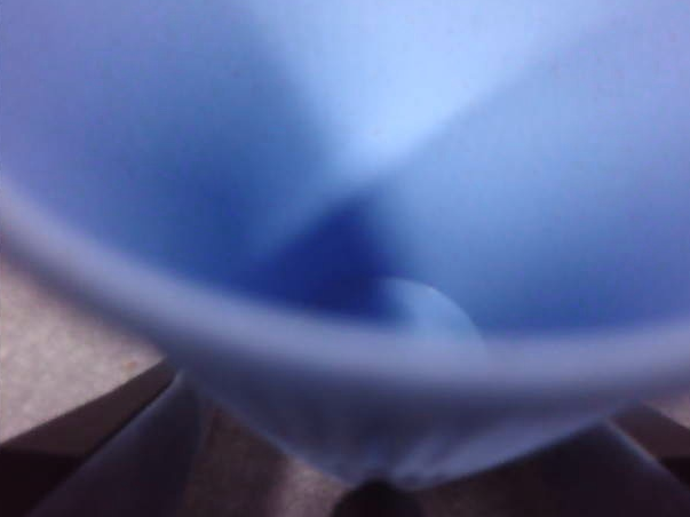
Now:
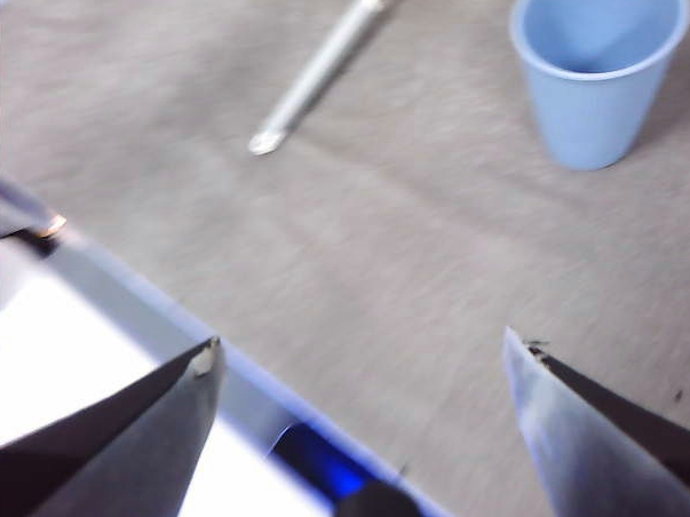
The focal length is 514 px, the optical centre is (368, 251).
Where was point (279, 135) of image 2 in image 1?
out of view
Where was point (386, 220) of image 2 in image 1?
out of view
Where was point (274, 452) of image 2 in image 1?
out of view
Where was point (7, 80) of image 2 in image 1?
out of view
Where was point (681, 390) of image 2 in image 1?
out of view
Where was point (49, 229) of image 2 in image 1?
out of view
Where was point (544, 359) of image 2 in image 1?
on the gripper
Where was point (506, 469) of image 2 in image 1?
out of view
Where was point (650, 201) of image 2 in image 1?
out of view
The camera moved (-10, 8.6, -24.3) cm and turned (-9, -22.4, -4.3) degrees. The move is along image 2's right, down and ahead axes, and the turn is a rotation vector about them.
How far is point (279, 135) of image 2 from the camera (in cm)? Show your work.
Match in image 1: out of view, so can't triangulate
Estimated depth ~ 44.0 cm
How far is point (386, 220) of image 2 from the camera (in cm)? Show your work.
Match in image 1: out of view, so can't triangulate
Estimated depth ~ 38.3 cm
